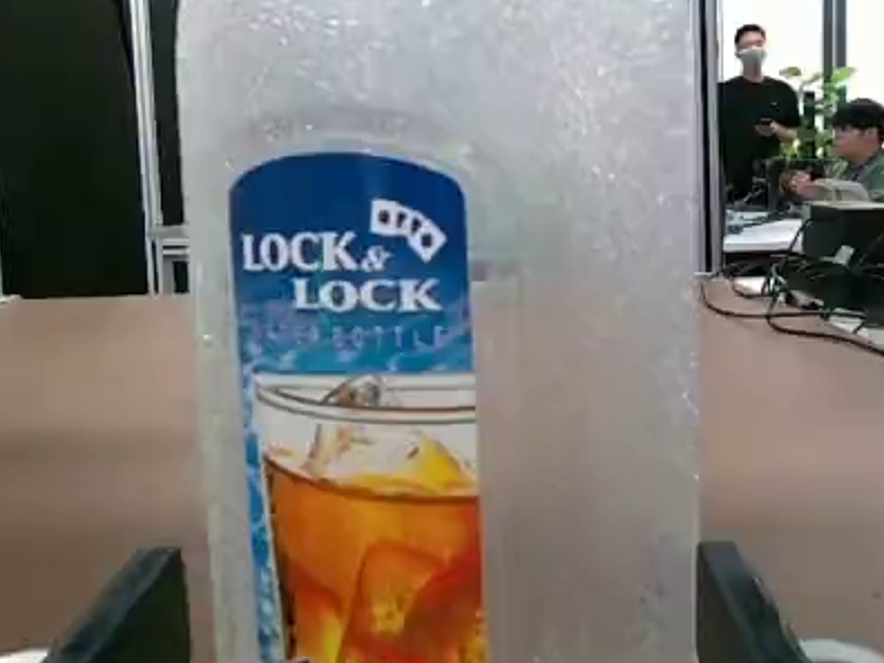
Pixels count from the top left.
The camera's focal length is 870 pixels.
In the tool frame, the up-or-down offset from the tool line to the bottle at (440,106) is 7.8 cm up.
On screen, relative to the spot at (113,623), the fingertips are higher.
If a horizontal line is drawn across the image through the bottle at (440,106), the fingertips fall below it.
